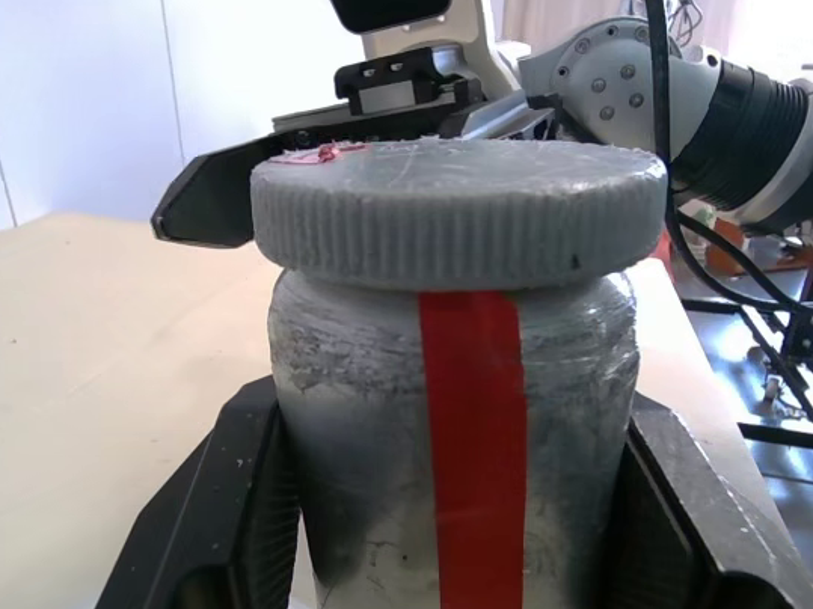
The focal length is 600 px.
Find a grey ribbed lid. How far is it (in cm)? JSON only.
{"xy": [457, 208], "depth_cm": 5.6}
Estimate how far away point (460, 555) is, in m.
0.067
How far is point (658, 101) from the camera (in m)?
0.216
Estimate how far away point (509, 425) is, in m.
0.062
